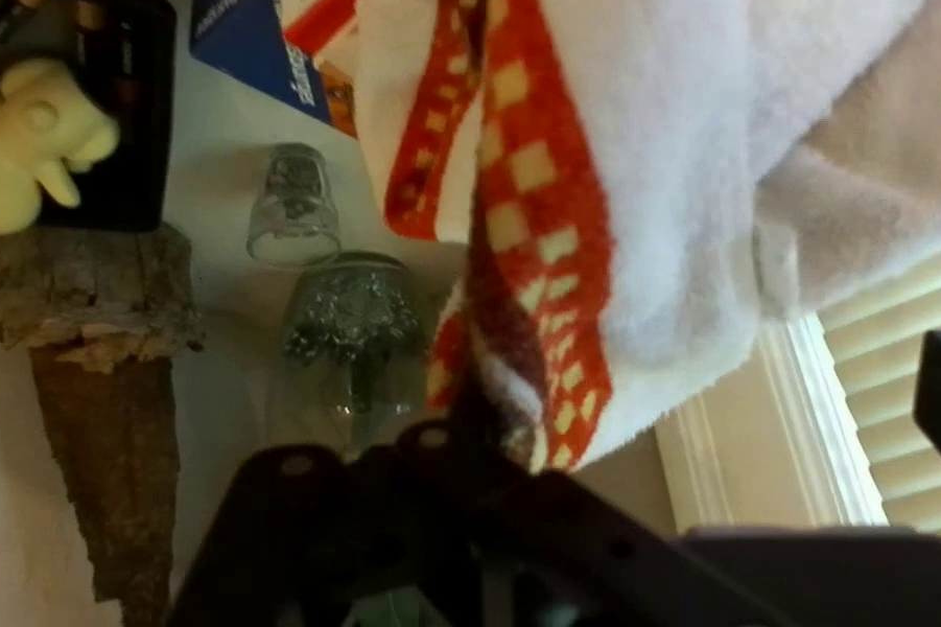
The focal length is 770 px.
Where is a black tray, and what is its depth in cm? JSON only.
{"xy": [157, 115], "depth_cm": 35.1}
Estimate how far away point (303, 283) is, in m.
0.559
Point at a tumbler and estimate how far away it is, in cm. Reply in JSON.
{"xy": [297, 204], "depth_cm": 43.7}
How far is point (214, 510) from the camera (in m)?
0.522
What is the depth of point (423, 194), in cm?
23.4
